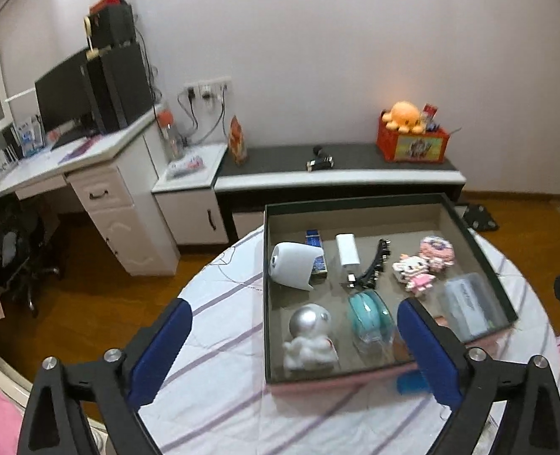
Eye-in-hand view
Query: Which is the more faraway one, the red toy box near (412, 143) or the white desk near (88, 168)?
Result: The red toy box.
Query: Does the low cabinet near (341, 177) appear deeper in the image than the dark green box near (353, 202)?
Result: Yes.
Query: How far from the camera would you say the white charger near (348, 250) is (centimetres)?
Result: About 30.4cm.
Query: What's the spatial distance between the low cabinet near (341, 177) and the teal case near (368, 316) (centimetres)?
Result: About 88.5cm.
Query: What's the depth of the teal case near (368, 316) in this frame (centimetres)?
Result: About 23.2cm.
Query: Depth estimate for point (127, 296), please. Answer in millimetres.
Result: About 1165mm.
